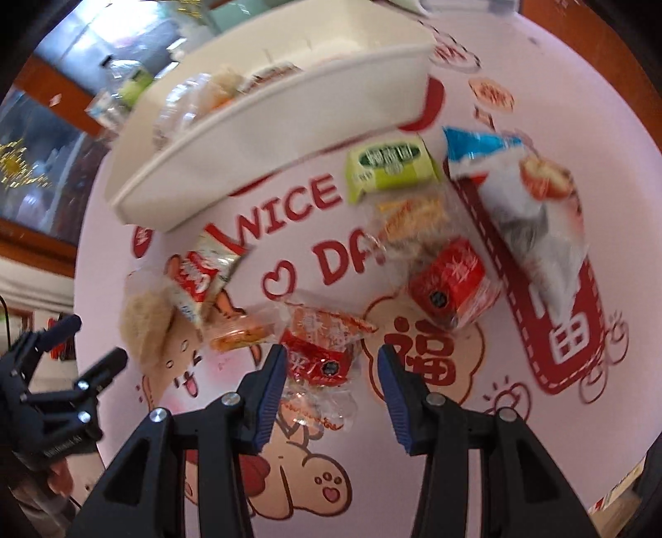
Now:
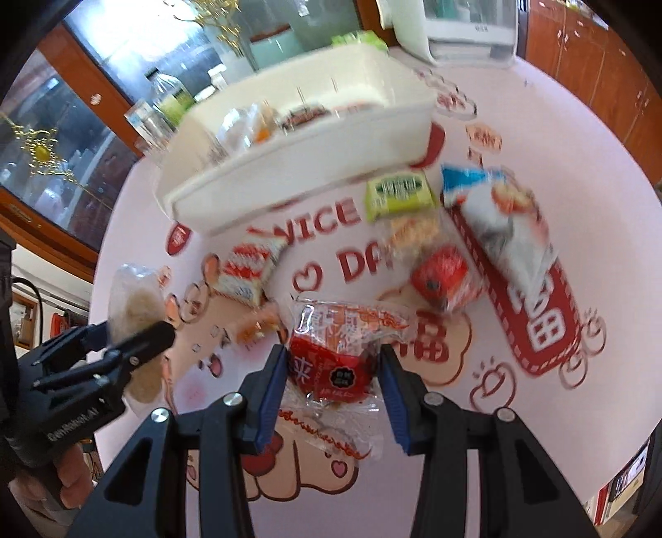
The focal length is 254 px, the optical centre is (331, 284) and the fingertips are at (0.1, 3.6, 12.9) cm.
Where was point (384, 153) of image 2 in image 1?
[369, 113]
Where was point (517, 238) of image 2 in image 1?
[551, 234]
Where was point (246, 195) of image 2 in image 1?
[204, 178]
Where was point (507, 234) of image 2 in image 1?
[538, 226]
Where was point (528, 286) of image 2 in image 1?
[562, 296]
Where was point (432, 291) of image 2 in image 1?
[439, 307]
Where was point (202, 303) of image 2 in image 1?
[166, 315]
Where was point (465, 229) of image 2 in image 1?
[478, 211]
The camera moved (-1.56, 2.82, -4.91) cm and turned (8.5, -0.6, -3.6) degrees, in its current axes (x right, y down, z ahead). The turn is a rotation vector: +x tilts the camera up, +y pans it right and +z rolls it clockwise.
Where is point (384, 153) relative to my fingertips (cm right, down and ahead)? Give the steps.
Same point in image 1: (369, 113)
Lens distortion: too large to triangulate
Depth by eye ≈ 22.6 cm
Right of the camera ≈ 5.3 cm
Down from the camera ≈ -13.2 cm
Offset = (right, down, depth) - fingertips = (5.3, -13.2, 22.6) - (0.1, 3.6, 12.9) = (5.2, -16.8, 9.7) cm
If I closed now, would that point be between the fingertips? no
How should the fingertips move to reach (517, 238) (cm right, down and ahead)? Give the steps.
Same point in image 1: (551, 234)
Lens distortion: significant, but it mostly cancels in the depth
Corrected for the turn = (551, 234) rotated by (-8.5, 0.6, 3.6) degrees = (554, 286)
Parallax in y = 286 - 238 = 48 px
Pixels from centre = 286 - 284 = 2 px
Depth = (focal length × move down - pixels from centre × move ahead) / parallax = (254 × 2.82 - 2 × (-4.91)) / 48 = (716.28 - (-9.82)) / 48 = 726.1 / 48 = 15.1 cm
Right of the camera ≈ 14.0 cm
Down from the camera ≈ -3.5 cm
Offset = (right, down, depth) - fingertips = (14.0, -3.5, 15.1) - (0.1, 3.6, 12.9) = (13.9, -7.1, 2.2) cm
If I closed now, would that point be between the fingertips? no
